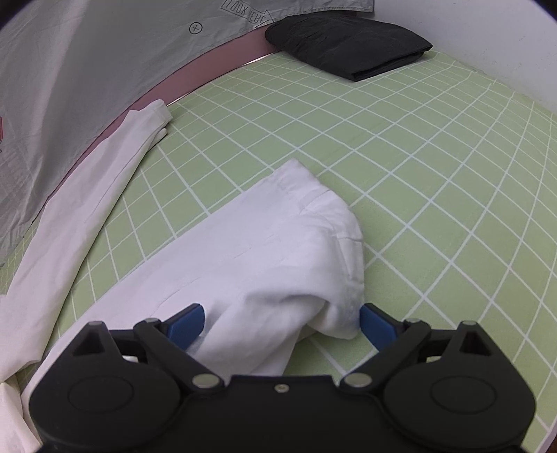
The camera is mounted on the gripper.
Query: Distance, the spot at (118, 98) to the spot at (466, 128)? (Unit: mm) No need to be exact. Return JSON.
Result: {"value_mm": 572}
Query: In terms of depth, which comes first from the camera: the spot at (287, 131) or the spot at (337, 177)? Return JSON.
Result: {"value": "spot at (337, 177)"}
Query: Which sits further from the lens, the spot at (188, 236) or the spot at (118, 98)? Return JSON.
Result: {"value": "spot at (118, 98)"}
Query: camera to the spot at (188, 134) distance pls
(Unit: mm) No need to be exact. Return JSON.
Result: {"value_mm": 337}
